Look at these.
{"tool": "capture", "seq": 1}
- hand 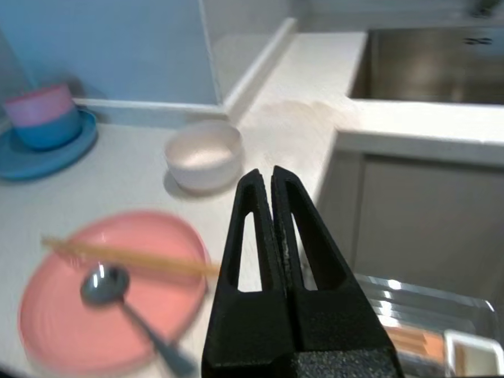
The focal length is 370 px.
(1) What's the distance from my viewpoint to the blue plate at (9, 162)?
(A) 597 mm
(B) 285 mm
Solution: (A) 597 mm
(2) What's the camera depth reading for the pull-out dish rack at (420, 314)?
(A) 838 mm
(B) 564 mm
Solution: (A) 838 mm
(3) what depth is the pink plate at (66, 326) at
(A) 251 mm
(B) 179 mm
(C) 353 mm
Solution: (C) 353 mm
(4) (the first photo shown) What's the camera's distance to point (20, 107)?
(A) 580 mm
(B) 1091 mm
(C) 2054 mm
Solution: (A) 580 mm
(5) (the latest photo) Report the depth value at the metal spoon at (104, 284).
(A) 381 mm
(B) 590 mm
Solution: (A) 381 mm
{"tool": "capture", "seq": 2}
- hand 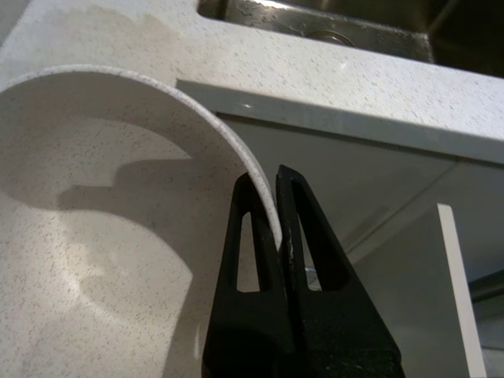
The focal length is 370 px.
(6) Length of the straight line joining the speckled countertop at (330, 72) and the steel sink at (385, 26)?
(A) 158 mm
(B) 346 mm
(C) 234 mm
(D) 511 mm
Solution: (D) 511 mm
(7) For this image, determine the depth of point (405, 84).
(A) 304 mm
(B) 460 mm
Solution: (B) 460 mm
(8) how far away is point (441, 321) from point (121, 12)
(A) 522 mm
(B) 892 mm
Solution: (A) 522 mm
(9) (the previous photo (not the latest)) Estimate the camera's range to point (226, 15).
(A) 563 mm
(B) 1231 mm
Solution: (A) 563 mm
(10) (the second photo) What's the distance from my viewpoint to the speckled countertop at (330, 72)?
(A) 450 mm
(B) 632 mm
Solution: (A) 450 mm
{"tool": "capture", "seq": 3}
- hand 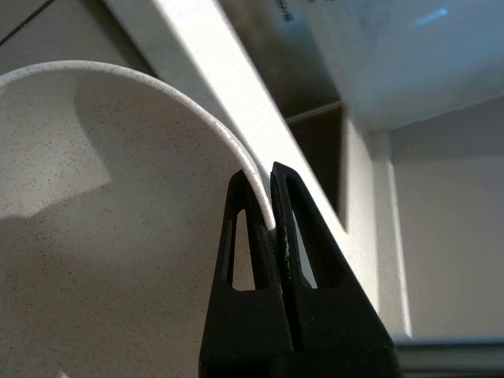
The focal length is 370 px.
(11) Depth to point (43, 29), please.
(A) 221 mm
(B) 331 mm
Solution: (B) 331 mm
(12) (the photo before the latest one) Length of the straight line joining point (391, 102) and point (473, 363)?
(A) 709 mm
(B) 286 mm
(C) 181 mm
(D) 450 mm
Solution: (B) 286 mm
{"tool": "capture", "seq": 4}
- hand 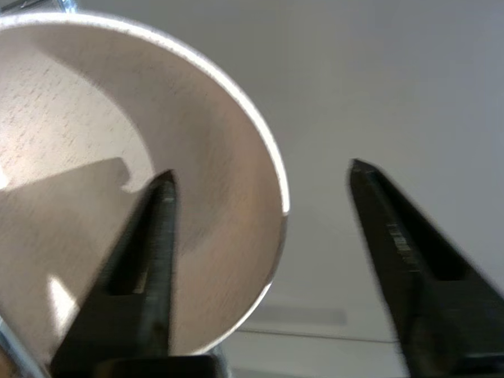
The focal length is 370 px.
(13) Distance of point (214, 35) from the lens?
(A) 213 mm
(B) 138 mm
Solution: (A) 213 mm
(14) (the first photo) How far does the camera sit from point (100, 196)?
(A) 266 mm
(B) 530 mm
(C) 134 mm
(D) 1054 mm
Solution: (B) 530 mm
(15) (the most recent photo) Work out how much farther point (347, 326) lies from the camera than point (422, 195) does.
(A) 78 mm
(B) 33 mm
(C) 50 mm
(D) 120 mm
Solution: (A) 78 mm
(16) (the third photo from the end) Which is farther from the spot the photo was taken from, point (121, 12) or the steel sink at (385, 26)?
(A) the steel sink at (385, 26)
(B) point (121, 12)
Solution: (A) the steel sink at (385, 26)
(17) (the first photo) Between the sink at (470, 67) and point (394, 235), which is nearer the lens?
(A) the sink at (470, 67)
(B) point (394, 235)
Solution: (B) point (394, 235)
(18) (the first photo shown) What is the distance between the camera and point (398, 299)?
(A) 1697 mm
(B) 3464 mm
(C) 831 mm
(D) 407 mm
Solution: (C) 831 mm
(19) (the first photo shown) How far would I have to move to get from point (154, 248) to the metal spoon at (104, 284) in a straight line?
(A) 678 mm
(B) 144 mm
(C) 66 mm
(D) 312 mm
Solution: (C) 66 mm
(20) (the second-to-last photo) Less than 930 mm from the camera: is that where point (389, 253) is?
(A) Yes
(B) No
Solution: (A) Yes
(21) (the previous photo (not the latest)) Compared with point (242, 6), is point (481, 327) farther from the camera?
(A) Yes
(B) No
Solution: (B) No
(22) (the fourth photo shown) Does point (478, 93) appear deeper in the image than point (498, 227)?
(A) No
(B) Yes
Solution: (A) No
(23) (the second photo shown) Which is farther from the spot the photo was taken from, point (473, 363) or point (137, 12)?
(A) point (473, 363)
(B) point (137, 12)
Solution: (B) point (137, 12)
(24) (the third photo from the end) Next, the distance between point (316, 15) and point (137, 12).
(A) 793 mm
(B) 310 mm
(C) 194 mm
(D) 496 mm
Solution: (D) 496 mm
